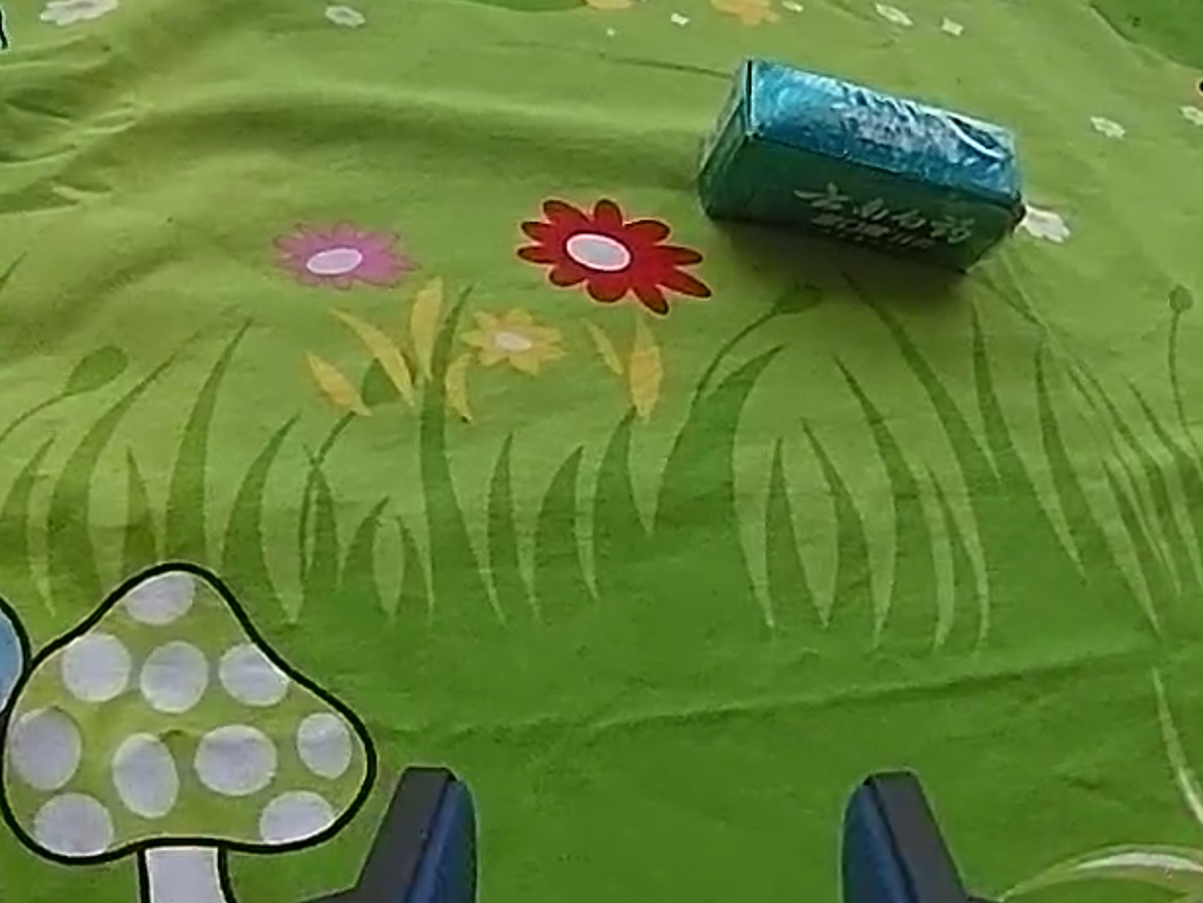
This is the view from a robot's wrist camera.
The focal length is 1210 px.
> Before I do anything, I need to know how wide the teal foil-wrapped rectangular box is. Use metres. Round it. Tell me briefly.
Looks like 0.04 metres.
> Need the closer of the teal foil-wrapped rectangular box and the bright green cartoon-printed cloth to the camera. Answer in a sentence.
The bright green cartoon-printed cloth sits closer.
